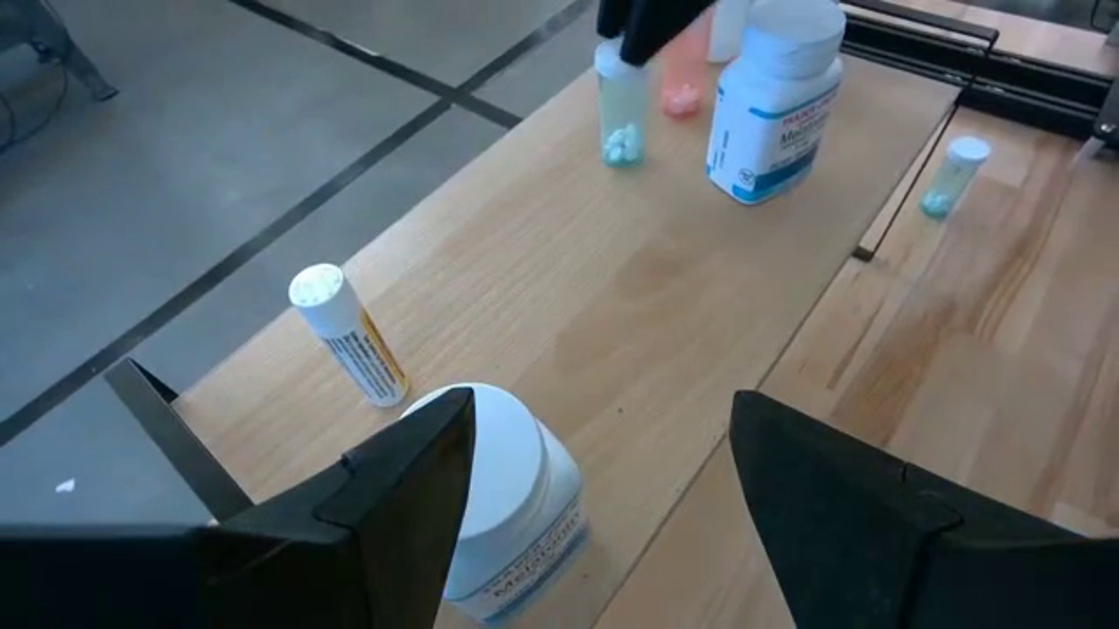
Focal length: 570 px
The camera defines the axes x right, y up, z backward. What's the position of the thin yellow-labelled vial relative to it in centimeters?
(-7.3, -0.6, -19.5)
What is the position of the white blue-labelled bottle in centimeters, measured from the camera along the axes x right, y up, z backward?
(-1.2, -4.1, -12.5)
